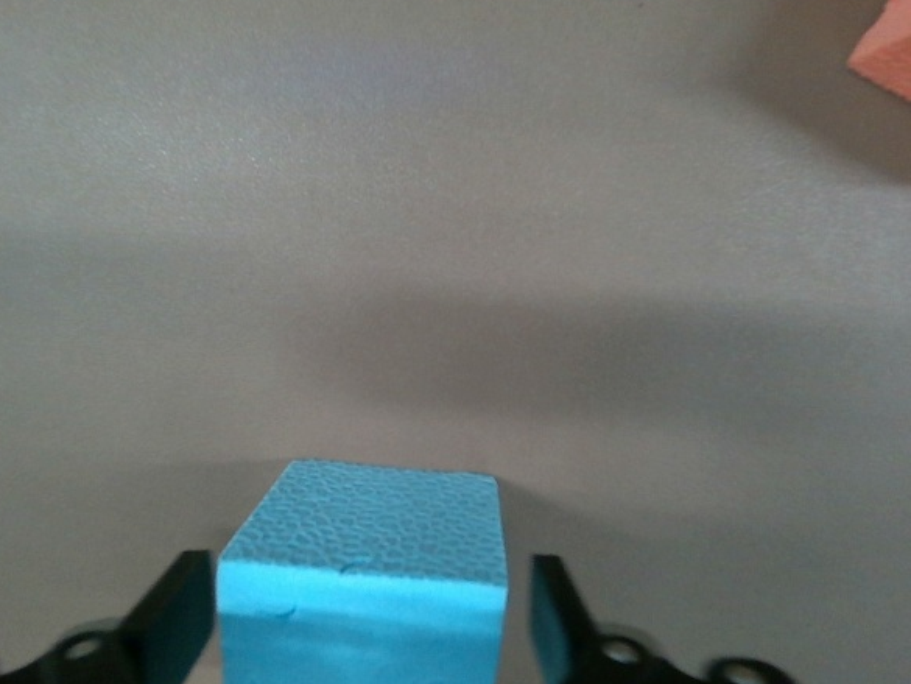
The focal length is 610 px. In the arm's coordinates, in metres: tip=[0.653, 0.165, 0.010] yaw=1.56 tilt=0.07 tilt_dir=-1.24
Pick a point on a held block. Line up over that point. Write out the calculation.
Held block: pixel (363, 602)
Spot straight below the gripper: (376, 572)
Offset right in the picture ≈ 0.003 m
Offset up in the picture ≈ 0.017 m, ignoring height (the point only appears below the landing spot because of the viewpoint)
Picture right, in the arm's axes = (cos(yaw), sin(yaw)) = (cos(1.56), sin(1.56)) = (0.011, 1.000)
Picture up, in the arm's axes = (-sin(yaw), cos(yaw)) = (-1.000, 0.011)
Move = offset right × picture right + offset up × picture up = 0.003 × (0.011, 1.000) + 0.017 × (-1.000, 0.011) = (-0.017, 0.003) m
New position = tip + move = (0.653, 0.165) + (-0.017, 0.003) = (0.636, 0.168) m
Distance to move = √((-0.017)² + 0.003²) = 0.017 m
Lined up already (within 0.02 m)? 0.017 < 0.02, so yes
